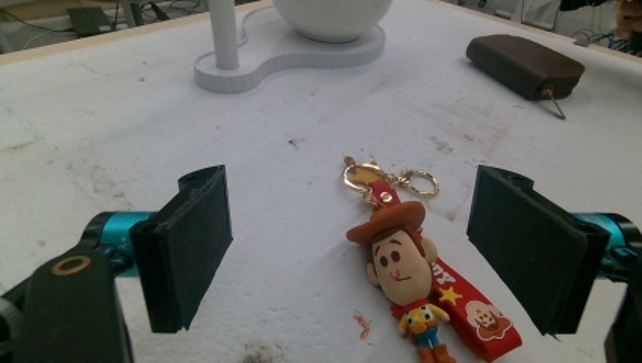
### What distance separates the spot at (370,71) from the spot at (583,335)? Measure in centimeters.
About 27.5 centimeters.

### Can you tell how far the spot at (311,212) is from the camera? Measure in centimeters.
About 19.3 centimeters.

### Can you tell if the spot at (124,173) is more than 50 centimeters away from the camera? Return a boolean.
False

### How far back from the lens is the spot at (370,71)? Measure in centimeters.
About 34.2 centimeters.

